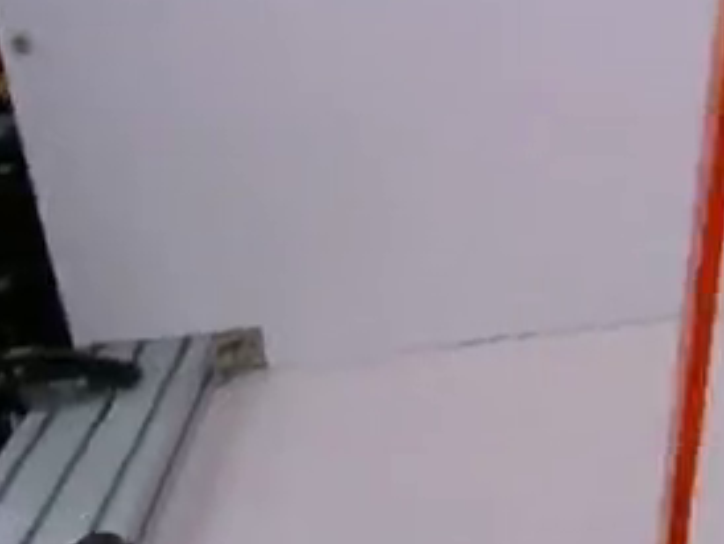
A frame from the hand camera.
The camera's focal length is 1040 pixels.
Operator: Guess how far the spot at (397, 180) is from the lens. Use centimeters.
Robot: 84.8 cm
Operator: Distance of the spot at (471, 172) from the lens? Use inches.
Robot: 33.1 in
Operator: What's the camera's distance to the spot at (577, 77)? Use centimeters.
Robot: 80.7 cm
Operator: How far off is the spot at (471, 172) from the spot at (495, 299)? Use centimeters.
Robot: 11.4 cm
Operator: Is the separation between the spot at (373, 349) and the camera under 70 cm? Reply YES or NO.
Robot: NO
